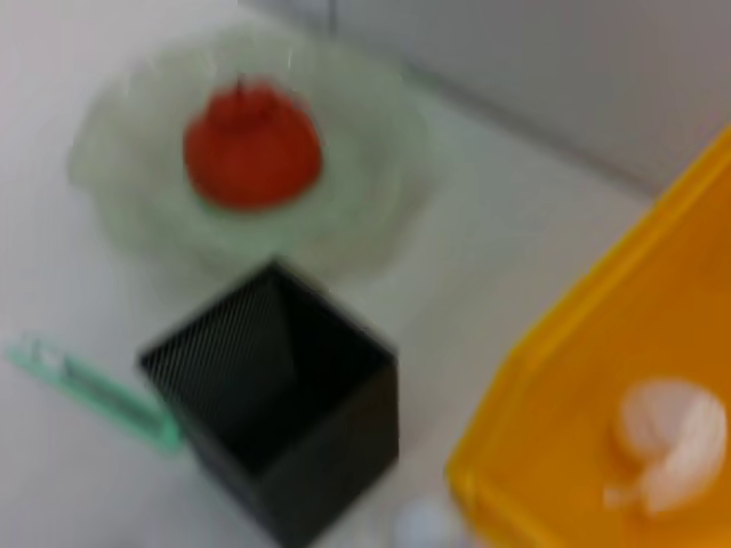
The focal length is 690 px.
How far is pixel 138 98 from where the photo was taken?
0.467m

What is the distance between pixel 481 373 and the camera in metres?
0.380

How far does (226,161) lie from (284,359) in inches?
5.85

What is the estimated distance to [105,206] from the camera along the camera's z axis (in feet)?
1.344

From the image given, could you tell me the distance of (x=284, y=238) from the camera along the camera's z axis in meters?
0.443

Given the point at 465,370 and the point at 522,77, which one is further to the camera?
the point at 522,77

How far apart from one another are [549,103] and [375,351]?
281 millimetres

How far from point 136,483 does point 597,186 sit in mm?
339

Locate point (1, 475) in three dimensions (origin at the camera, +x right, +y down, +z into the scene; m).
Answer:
(-0.187, 0.101, 0.352)

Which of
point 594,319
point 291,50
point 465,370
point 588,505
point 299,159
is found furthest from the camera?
point 291,50

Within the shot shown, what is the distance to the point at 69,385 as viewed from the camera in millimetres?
385

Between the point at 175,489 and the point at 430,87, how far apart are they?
0.350 metres

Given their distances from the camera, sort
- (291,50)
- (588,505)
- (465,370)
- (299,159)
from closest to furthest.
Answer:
(588,505) → (465,370) → (299,159) → (291,50)

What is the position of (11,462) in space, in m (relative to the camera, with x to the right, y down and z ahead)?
(-0.184, 0.096, 0.356)

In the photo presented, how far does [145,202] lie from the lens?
17.44 inches

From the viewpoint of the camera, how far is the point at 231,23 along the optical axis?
24.61 inches

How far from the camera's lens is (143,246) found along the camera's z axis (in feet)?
1.330

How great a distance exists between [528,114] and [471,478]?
11.86 inches

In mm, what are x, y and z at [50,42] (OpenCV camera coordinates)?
(-284, -206, 616)

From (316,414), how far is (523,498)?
0.363 feet

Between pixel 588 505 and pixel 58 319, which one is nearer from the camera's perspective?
pixel 588 505

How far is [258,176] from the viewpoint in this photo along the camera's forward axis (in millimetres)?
425

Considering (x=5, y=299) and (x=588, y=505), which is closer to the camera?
(x=588, y=505)
